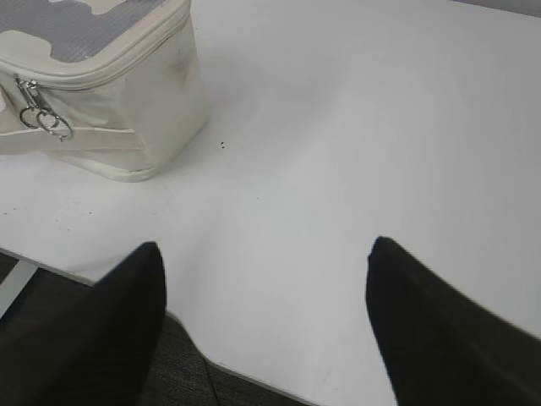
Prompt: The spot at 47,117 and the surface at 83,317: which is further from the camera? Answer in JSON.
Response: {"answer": "spot at 47,117"}

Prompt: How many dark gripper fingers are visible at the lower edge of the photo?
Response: Two gripper fingers.

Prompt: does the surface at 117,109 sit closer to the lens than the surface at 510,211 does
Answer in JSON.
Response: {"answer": true}

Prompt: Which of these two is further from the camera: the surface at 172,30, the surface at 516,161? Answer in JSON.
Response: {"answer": "surface at 516,161"}

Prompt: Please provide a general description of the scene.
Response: The scene shows a mostly empty white tabletop viewed from above, with a cream-coloured zippered case or bag in the upper left corner. Two dark, blurred gripper fingers extend into view from the bottom, and a dark floor is visible beyond the table's edge at the lower left.

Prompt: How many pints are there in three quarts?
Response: There are six pints in three quarts.

